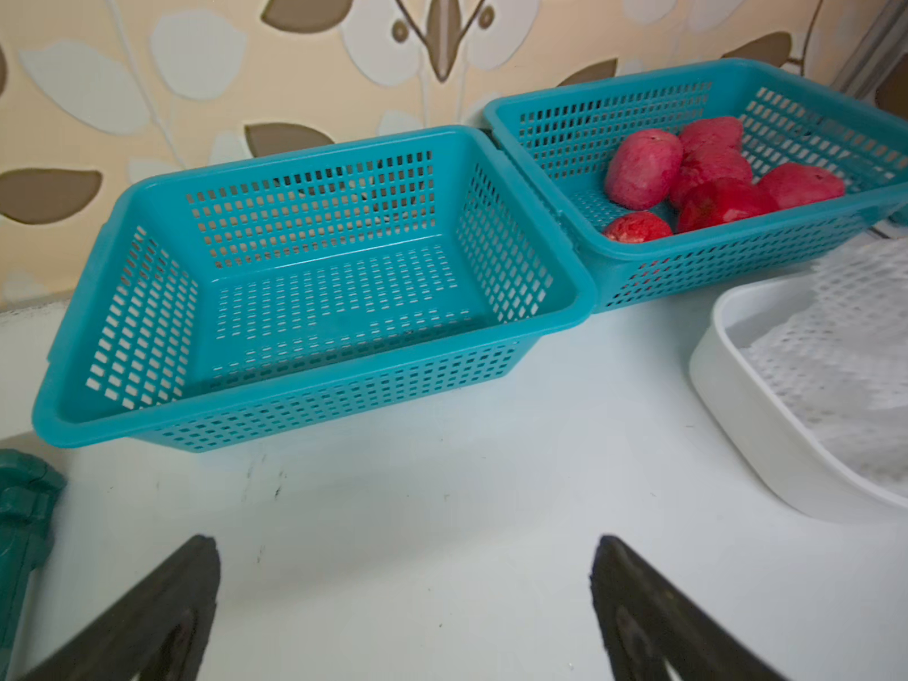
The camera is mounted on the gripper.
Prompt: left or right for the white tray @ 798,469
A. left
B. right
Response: B

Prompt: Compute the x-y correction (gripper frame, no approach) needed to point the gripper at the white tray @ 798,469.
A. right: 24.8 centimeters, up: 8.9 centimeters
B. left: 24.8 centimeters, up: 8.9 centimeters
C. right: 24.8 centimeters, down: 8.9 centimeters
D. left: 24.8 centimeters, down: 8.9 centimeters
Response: C

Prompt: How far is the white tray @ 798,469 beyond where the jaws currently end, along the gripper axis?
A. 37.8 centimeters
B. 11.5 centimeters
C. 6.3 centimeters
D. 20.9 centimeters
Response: B

